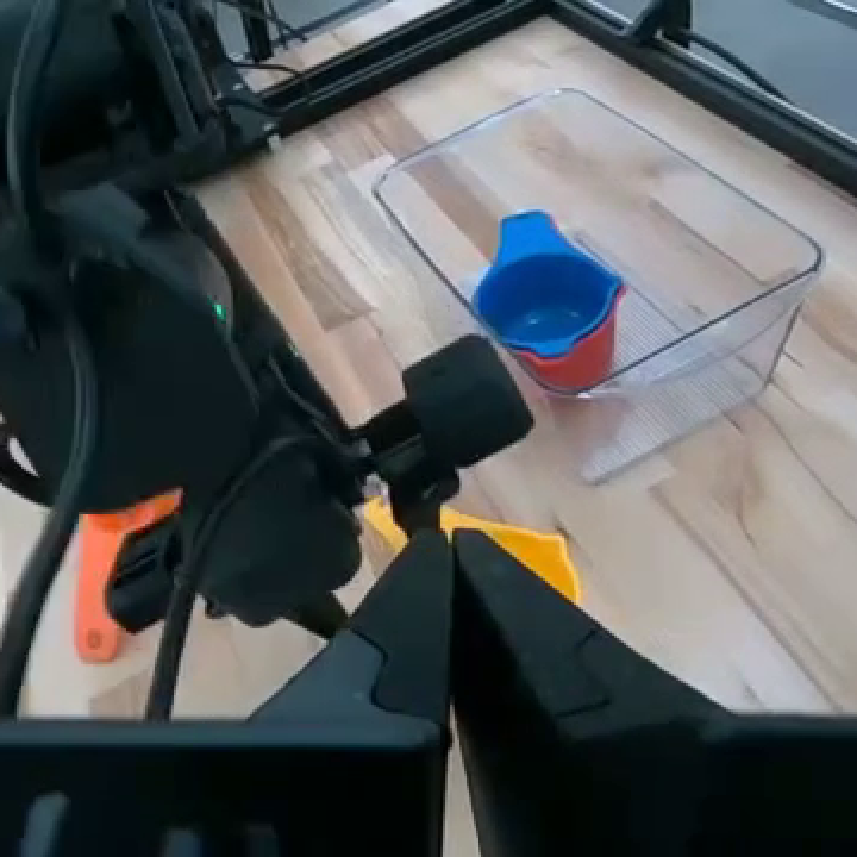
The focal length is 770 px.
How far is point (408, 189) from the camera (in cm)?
66.5
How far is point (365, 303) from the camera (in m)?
0.587
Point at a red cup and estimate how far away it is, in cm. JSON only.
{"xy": [570, 353], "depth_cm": 44.0}
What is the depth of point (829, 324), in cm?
46.7
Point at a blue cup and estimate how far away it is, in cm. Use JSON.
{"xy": [548, 291], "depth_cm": 48.2}
